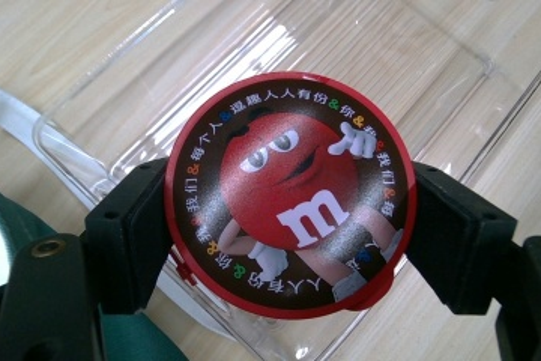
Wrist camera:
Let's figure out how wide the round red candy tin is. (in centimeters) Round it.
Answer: 6 cm.
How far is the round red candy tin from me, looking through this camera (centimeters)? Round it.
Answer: 7 cm.
